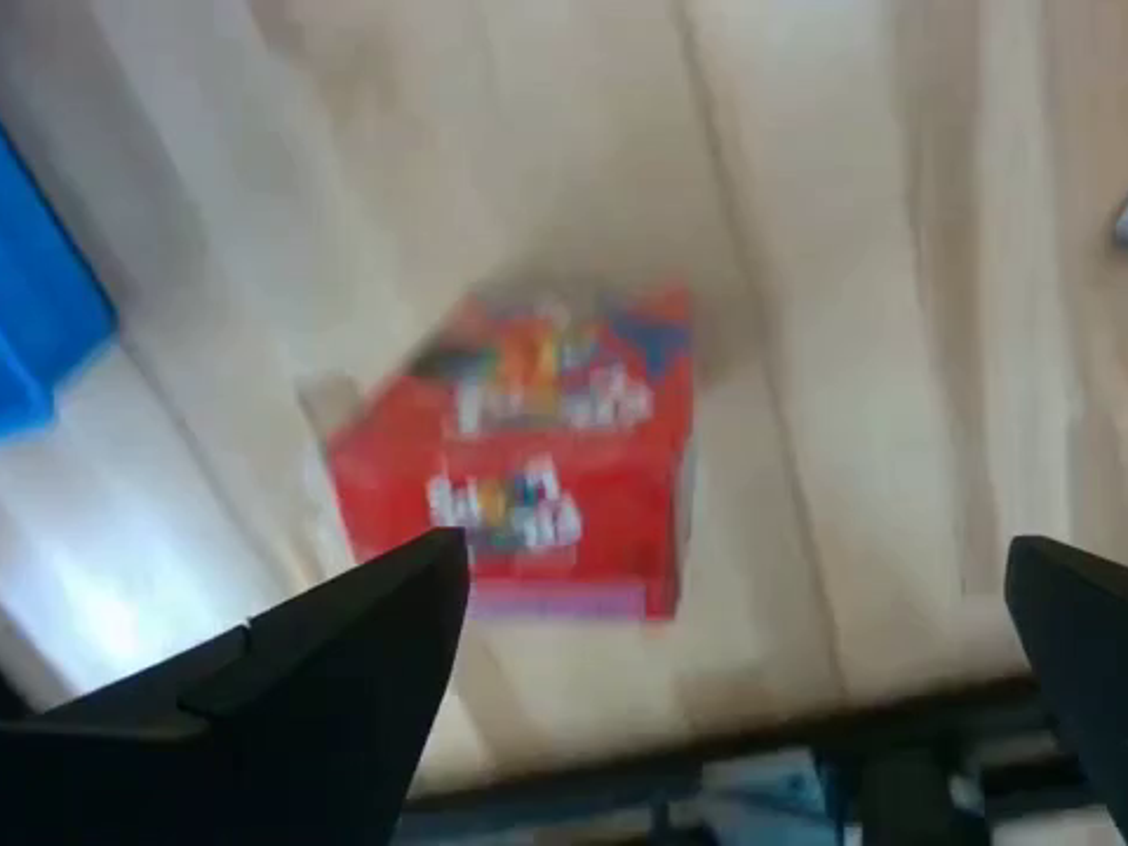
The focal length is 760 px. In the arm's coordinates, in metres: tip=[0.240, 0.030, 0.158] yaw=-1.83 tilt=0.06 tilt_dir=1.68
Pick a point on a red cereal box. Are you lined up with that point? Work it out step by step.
Red cereal box: pixel (520, 454)
Where the gripper would land: (728, 319)
Gap right in the picture ≈ -0.042 m
Gap up in the picture ≈ 0.000 m
Picture right, in the arm's axes = (cos(yaw), sin(yaw)) = (cos(-1.83), sin(-1.83)) = (-0.256, -0.967)
Picture up, in the arm's axes = (-sin(yaw), cos(yaw)) = (0.967, -0.256)
Move = gap right × picture right + gap up × picture up = -0.042 × (-0.256, -0.967) + 0.000 × (0.967, -0.256) = (0.011, 0.041) m
Goal = tip + move = (0.240, 0.030) + (0.011, 0.041) = (0.251, 0.071) m
Length of the move = √(0.011² + 0.041²) = 0.042 m
Lined up (within 0.02 m)? 0.042 ≥ 0.02, so no
